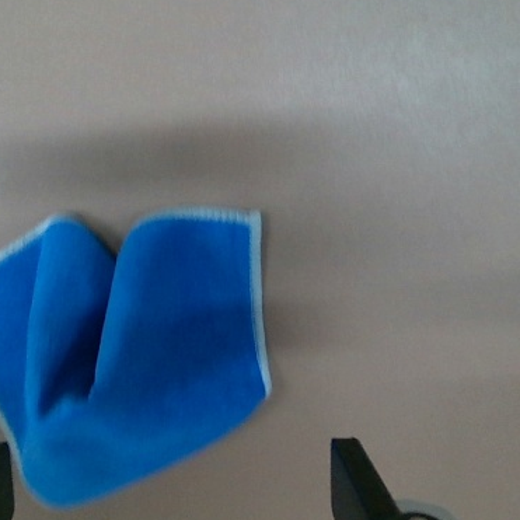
forward gap from fingertips along the approach axis to the blue cloth at 114,366	84 mm.
